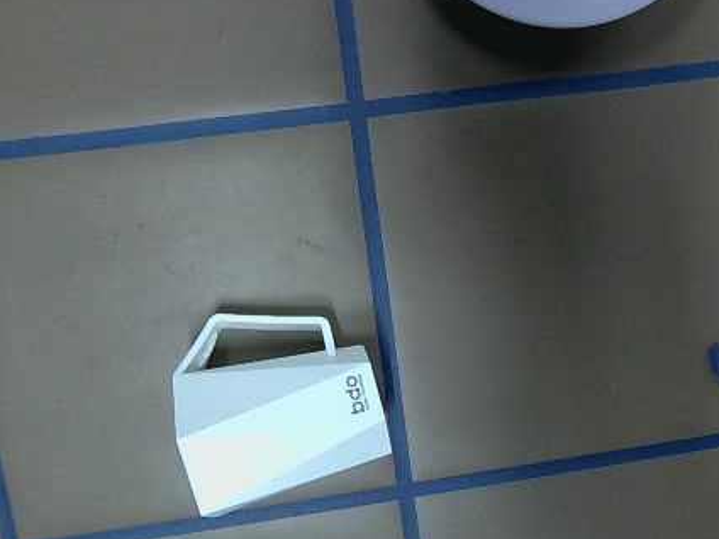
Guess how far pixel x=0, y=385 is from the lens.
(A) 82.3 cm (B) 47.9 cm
(B) 47.9 cm

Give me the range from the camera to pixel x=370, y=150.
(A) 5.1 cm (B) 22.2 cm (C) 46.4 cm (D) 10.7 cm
(C) 46.4 cm

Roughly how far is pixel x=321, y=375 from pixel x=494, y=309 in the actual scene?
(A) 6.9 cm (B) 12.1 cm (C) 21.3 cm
(B) 12.1 cm

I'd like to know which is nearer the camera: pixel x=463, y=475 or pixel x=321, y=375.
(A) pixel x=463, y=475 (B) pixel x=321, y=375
(B) pixel x=321, y=375

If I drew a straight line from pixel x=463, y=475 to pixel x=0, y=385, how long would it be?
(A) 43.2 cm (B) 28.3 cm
(B) 28.3 cm

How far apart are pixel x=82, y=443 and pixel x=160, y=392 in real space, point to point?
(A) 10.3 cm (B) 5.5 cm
(B) 5.5 cm

